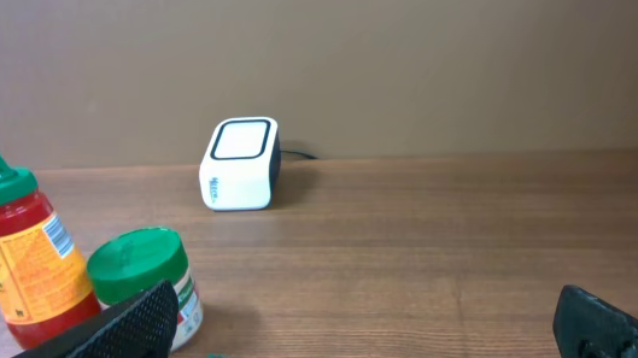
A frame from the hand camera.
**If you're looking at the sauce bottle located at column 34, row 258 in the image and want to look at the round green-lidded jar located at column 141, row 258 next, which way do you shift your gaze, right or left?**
Right.

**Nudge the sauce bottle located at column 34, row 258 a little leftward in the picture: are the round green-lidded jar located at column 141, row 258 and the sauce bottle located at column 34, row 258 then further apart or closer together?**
Further apart.

